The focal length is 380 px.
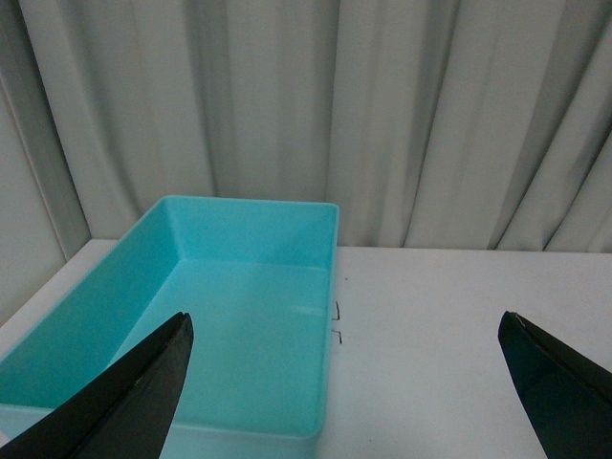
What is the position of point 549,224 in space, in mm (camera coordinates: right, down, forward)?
(371, -16, 576)

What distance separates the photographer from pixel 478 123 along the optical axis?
47.3 centimetres

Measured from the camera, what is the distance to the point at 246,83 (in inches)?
18.30

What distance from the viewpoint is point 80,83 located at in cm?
46.2

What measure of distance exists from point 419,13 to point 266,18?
0.559 feet

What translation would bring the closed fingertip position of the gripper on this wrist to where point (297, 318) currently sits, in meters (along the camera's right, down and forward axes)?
(-0.018, 0.080, 0.360)

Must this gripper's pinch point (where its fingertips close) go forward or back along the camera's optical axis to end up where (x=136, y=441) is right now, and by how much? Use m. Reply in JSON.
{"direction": "back", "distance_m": 0.028}

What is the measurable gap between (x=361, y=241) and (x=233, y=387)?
12.23 inches

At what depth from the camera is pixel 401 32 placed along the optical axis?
42.9 cm

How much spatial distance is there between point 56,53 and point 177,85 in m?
0.141

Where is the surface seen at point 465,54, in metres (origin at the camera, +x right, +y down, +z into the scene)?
(0.181, -0.206, 0.430)

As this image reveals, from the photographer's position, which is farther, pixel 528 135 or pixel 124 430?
pixel 528 135

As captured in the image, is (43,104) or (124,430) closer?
(124,430)

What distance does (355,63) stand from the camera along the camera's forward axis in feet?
1.458

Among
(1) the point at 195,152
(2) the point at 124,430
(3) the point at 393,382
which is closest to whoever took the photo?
(2) the point at 124,430

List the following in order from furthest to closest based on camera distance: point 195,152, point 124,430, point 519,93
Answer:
1. point 195,152
2. point 519,93
3. point 124,430

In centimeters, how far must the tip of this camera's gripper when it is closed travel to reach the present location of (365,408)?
30.5

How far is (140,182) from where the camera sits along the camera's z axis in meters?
0.557

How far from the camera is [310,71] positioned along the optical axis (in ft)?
1.514

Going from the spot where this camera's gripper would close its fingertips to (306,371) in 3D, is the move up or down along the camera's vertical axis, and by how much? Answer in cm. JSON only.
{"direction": "down", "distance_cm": 12.0}

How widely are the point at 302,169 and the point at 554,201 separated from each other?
0.365 m

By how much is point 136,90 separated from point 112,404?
0.500 m

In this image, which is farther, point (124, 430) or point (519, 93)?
point (519, 93)

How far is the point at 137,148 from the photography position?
0.528 metres

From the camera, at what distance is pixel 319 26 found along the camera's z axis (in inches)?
17.12

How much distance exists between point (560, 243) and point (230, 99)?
538 millimetres

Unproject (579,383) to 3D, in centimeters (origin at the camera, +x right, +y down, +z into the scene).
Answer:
(5.4, 2.9, 7.5)
